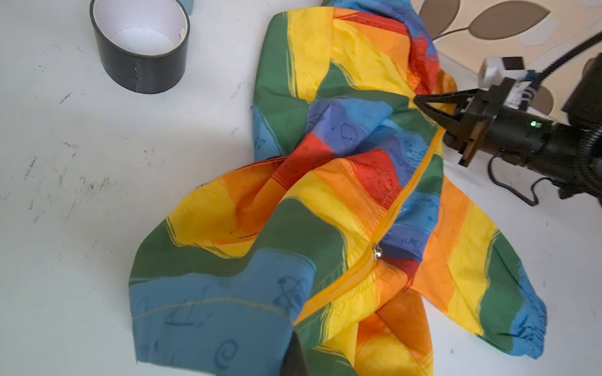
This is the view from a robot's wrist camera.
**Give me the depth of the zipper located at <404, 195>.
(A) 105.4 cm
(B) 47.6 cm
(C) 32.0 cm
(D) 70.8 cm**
C

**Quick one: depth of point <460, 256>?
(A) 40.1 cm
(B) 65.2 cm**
A

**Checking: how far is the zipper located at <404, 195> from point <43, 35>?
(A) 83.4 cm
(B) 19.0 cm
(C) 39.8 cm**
C

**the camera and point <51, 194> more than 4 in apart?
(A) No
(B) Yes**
B

